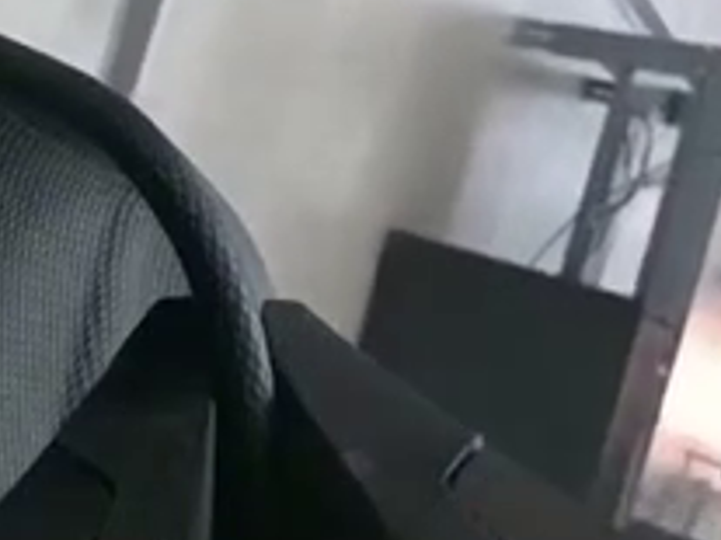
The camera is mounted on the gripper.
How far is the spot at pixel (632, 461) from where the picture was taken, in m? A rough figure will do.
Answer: Somewhere near 2.50 m.
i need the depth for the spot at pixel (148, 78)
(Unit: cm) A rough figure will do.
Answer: 179 cm or so.
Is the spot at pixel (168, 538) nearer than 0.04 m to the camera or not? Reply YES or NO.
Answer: NO
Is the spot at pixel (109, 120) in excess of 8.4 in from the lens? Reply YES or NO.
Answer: NO
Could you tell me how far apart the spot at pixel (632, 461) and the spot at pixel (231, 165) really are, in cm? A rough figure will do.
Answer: That's roughly 106 cm.
